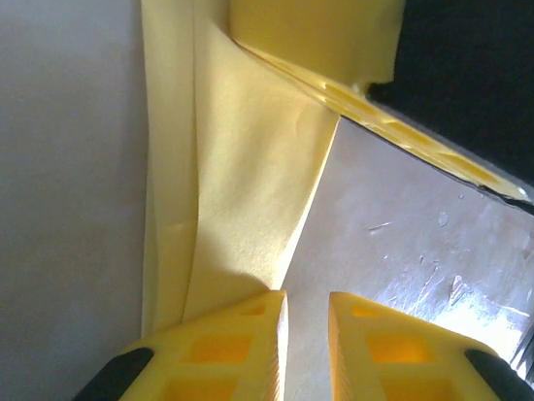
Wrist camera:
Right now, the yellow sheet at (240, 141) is four centimetres from the gripper tips.
